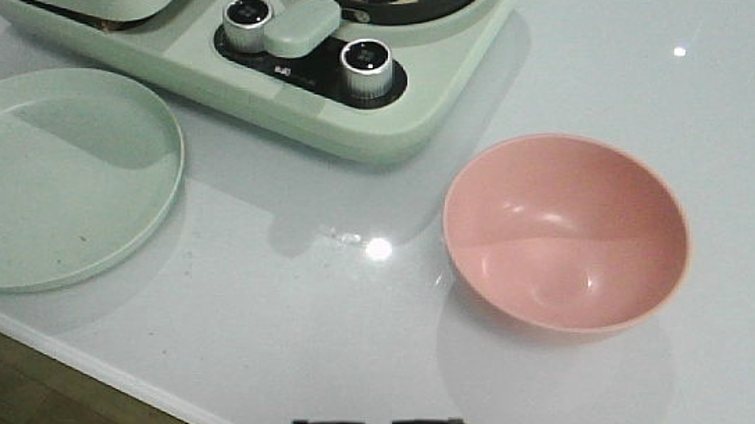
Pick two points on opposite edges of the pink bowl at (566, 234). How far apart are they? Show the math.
True span ≈ 13.1 cm
Edges: (445, 234), (687, 234)
Span in pixels = 687 - 445 = 242 px
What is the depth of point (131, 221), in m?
0.45
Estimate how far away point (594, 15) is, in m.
0.56
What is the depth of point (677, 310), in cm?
41.9
